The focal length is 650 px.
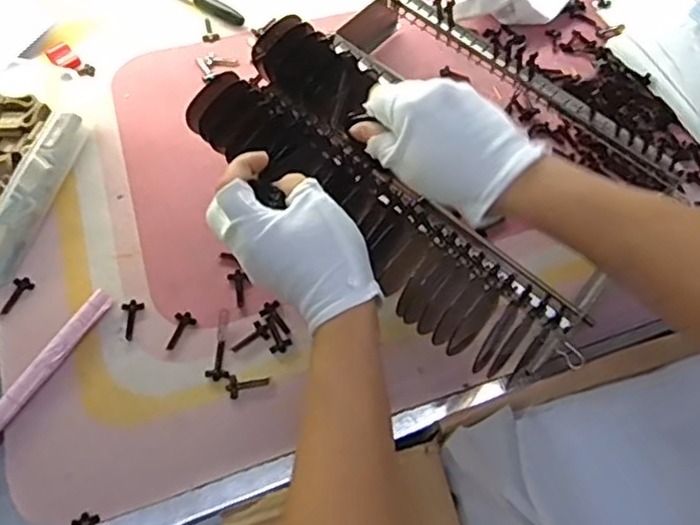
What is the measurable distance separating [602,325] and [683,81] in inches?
10.72

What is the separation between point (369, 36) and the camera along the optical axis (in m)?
0.609

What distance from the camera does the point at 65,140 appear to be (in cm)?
54.1

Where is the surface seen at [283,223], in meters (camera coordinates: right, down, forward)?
(-0.041, -0.025, 0.404)

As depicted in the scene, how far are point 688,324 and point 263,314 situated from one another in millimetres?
292

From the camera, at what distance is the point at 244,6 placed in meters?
0.638

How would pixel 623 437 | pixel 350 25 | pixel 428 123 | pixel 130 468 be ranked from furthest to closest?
pixel 350 25
pixel 623 437
pixel 130 468
pixel 428 123

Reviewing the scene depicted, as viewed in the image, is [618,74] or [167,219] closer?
[167,219]

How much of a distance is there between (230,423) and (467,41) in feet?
1.221

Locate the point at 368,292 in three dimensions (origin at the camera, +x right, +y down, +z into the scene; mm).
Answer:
(11, 17, 400)

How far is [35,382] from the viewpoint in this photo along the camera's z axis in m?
0.473

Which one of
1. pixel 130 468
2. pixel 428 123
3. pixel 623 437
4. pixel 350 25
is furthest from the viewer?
pixel 350 25

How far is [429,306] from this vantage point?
1.428 feet

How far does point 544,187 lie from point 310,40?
0.222 metres

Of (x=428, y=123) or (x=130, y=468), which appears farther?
(x=130, y=468)

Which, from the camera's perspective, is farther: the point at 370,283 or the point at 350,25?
the point at 350,25

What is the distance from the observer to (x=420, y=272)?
436 mm

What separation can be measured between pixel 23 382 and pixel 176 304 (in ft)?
0.372

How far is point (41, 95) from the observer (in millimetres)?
574

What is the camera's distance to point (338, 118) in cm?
46.2

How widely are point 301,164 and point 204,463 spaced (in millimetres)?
218

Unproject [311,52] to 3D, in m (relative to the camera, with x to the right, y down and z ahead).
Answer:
(-0.029, -0.162, 0.485)

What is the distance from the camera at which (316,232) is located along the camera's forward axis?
0.400 m
